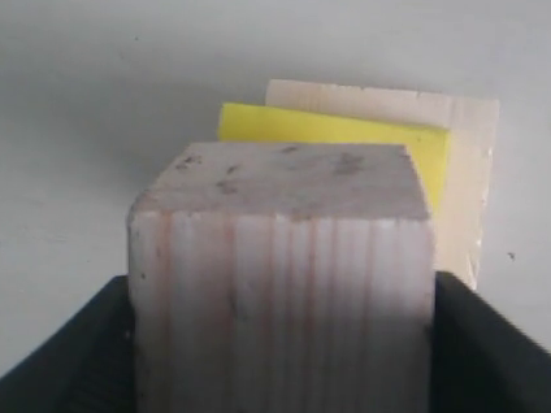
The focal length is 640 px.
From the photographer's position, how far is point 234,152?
0.415 ft

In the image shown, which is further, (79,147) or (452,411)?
(79,147)

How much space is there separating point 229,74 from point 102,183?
0.091 metres

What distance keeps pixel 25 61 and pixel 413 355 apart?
1.018 feet

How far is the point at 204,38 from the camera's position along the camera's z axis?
317 millimetres

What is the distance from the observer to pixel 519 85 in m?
0.281

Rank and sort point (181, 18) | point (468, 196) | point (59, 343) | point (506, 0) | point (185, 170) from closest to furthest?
point (59, 343), point (185, 170), point (468, 196), point (506, 0), point (181, 18)

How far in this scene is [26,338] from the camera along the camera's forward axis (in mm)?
364

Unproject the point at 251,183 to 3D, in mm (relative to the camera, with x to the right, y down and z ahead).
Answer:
(-4, -4, 107)

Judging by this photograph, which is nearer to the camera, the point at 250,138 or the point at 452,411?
the point at 452,411

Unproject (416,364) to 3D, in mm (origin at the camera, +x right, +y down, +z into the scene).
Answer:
(21, 23, 99)

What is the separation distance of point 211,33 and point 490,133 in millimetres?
162

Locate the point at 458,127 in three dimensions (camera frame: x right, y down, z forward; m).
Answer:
(0.060, -0.026, 0.209)

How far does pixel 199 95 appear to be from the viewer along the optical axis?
32.1 centimetres

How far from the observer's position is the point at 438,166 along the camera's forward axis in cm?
15.8

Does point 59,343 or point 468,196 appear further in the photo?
point 468,196

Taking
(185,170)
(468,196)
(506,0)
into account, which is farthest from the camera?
(506,0)

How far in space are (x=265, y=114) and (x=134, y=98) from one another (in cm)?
18.1

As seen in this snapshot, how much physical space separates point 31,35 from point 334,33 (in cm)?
16.7

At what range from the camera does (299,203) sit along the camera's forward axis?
0.320 feet

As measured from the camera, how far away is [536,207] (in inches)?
11.21

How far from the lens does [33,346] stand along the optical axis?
1.193 feet

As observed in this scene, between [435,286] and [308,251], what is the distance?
0.087 feet
